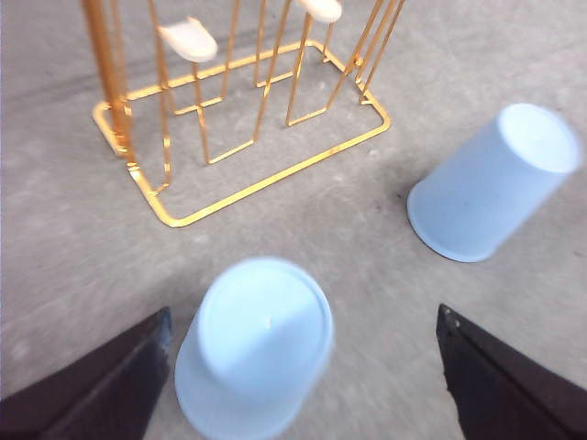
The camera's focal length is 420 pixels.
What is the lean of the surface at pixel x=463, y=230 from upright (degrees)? 7
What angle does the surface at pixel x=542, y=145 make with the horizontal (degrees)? 1
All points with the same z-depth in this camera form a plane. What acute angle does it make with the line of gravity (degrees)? 59
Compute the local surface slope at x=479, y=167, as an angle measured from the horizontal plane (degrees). 82
